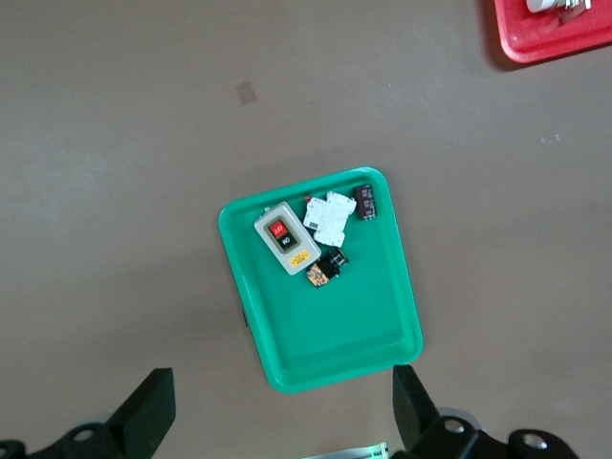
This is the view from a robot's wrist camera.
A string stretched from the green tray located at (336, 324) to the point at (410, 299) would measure 12.9 cm.
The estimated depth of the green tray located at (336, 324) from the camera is 62.0 cm.
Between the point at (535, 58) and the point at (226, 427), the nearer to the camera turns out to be the point at (535, 58).
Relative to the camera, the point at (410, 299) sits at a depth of 58.8 cm.
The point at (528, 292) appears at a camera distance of 61.9 cm.
